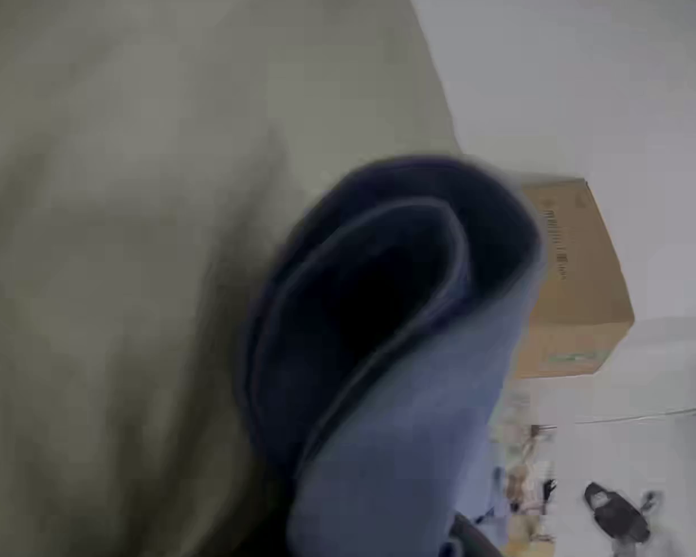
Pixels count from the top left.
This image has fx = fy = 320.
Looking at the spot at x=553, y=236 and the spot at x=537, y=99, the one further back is the spot at x=553, y=236.
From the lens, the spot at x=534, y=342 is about 902 millimeters away.
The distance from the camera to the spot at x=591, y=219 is 937 millimeters.
